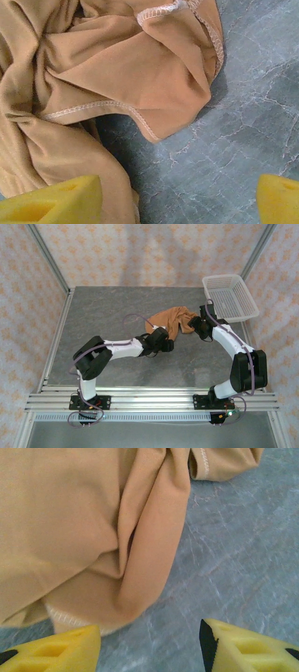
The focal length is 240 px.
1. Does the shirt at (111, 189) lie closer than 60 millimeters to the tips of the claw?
no
